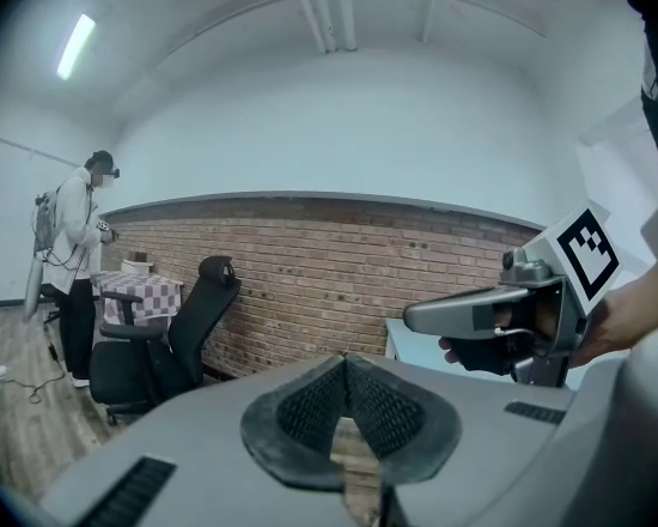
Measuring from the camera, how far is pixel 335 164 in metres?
0.96

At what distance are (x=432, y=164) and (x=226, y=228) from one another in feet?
4.63

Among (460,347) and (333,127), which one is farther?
(333,127)

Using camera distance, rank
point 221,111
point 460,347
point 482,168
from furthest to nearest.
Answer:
point 221,111 > point 482,168 > point 460,347

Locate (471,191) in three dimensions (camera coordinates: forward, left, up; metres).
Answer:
(0.801, -0.787, 0.408)

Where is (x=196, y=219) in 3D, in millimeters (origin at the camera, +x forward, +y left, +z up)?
(1313, 1092, 359)

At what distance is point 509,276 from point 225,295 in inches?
41.86

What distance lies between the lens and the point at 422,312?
0.458 feet

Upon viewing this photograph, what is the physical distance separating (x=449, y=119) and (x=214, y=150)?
1656 mm

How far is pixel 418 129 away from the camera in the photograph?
2.840ft

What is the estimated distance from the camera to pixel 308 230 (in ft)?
3.67

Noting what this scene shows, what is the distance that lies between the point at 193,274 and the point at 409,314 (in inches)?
64.95

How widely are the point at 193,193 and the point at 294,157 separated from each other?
0.85m

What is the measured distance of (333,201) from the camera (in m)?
1.09

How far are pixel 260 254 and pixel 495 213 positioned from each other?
4.844 ft

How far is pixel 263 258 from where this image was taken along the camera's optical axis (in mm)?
1173

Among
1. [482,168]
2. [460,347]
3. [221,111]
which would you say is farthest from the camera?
[221,111]

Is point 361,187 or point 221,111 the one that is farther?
point 221,111

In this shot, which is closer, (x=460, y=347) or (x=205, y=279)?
(x=460, y=347)

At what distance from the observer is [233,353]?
3.972ft

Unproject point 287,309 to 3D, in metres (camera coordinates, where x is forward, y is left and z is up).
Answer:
(1.130, 0.265, -0.293)

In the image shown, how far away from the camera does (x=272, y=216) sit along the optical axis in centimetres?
116.9

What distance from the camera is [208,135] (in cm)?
117.7
